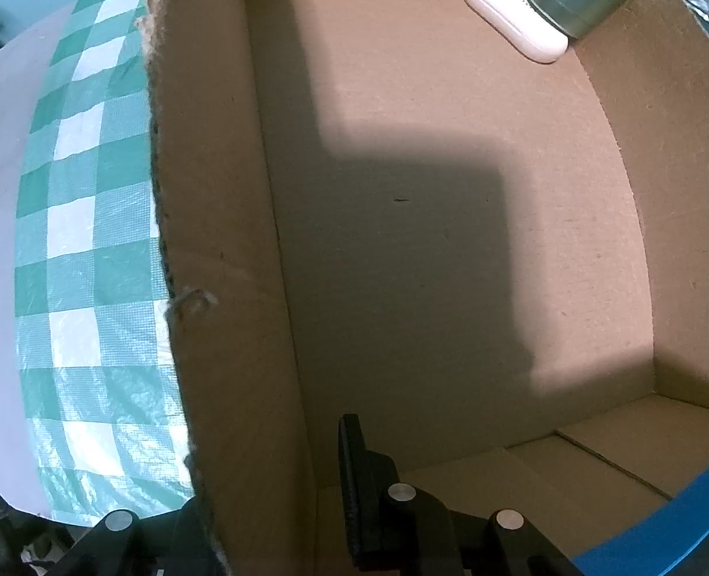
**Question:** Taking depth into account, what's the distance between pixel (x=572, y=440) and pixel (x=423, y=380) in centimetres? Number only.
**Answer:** 8.8

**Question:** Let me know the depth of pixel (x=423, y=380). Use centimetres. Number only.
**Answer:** 15.0

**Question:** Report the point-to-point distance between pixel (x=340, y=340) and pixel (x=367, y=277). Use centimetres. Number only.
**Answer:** 2.9

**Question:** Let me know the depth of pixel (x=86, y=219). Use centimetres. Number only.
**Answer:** 14.7

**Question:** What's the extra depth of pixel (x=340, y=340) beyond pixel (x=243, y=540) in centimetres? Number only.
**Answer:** 9.4

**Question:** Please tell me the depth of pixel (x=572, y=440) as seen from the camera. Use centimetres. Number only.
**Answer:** 14.3

